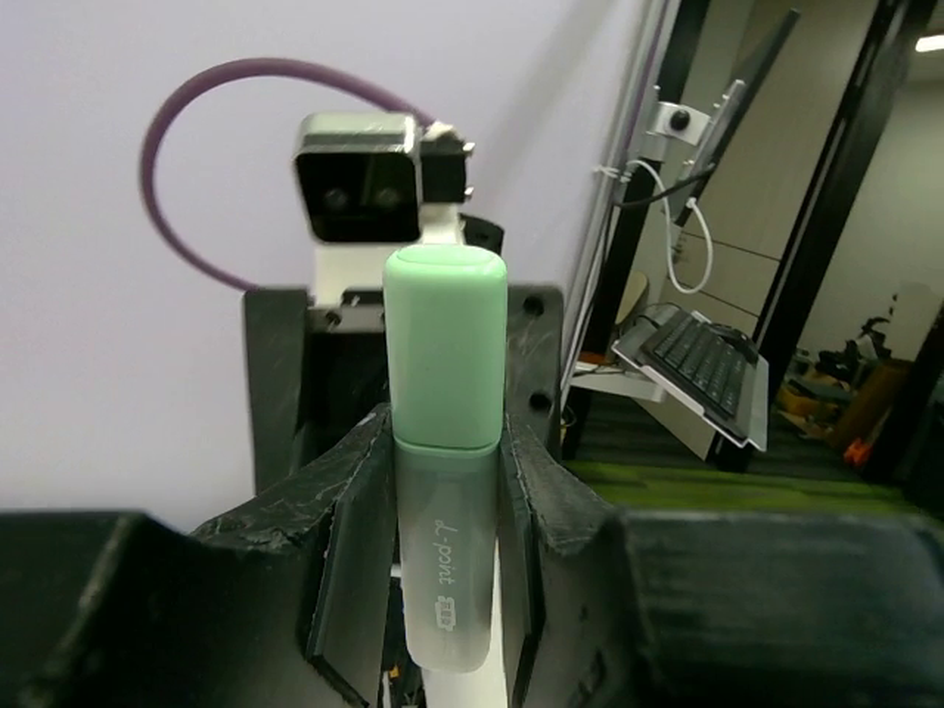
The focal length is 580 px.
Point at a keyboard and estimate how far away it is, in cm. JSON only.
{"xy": [693, 354], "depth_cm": 72.3}
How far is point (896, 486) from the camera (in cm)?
379.6
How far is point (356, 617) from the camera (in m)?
0.094
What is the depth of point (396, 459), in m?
0.130
